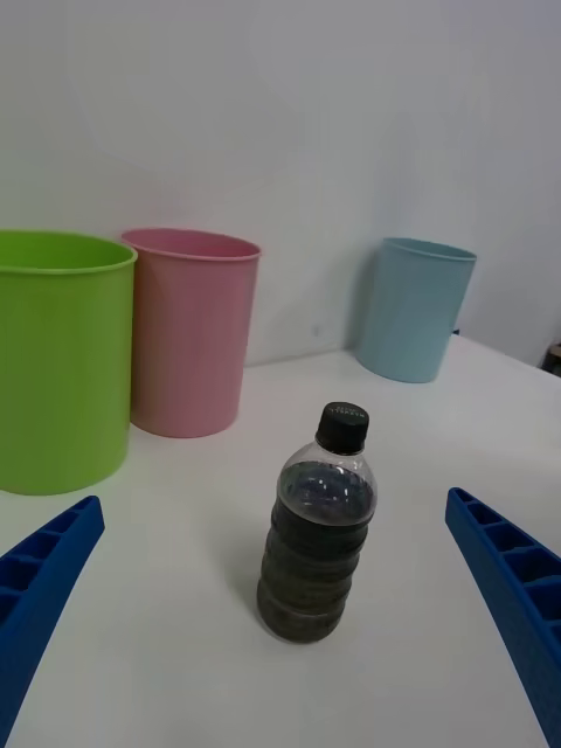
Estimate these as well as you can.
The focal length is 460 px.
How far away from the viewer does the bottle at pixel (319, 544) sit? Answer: 29.5cm.
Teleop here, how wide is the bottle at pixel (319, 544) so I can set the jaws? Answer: 6.5cm.
